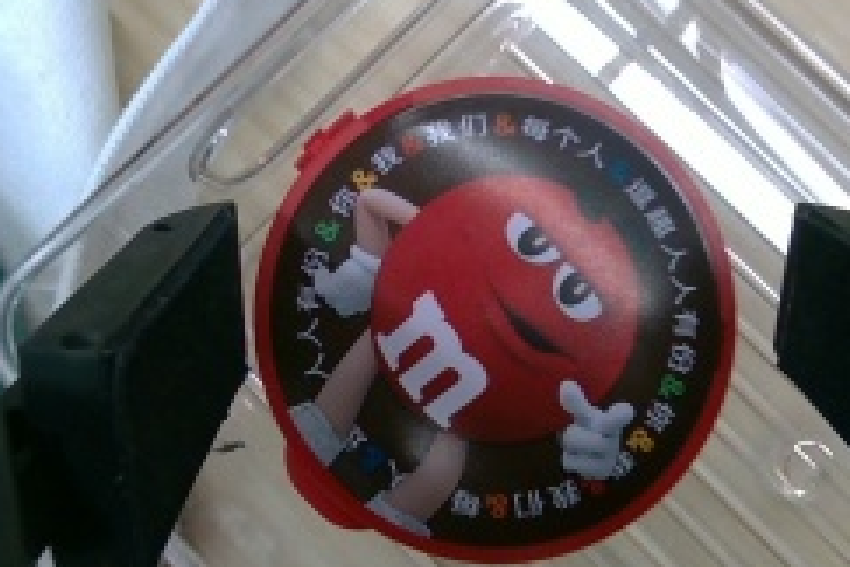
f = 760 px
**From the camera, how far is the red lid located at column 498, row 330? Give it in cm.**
8.4 cm

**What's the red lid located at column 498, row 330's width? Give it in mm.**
53 mm

